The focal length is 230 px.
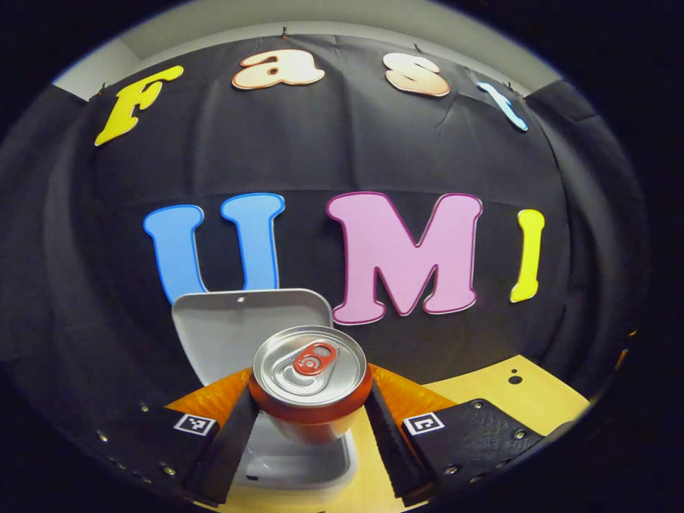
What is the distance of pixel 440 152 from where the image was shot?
43.9 cm

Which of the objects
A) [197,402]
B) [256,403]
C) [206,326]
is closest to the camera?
[197,402]

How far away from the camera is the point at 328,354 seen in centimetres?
10.8

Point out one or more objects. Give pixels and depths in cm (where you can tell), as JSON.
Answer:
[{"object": "grey bin", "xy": [297, 467]}, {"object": "red pop can", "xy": [311, 381], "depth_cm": 9.5}]

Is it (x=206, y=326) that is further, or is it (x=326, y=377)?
(x=206, y=326)

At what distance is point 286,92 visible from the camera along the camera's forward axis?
398mm

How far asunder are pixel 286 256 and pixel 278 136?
0.294 meters

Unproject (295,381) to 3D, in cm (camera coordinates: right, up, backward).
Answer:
(-2.1, -6.9, -9.4)

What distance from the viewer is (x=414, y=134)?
17.03 inches

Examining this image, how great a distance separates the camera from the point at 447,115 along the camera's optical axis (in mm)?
437

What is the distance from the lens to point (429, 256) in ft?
1.521

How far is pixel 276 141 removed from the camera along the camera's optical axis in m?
0.412

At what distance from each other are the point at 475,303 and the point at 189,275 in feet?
2.248

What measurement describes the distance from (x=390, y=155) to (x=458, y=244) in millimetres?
261

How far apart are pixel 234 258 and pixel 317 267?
17.2 cm

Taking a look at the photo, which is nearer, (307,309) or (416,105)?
(307,309)

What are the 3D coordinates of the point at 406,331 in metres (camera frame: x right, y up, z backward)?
(0.157, -0.198, -0.497)

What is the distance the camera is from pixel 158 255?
0.397 m
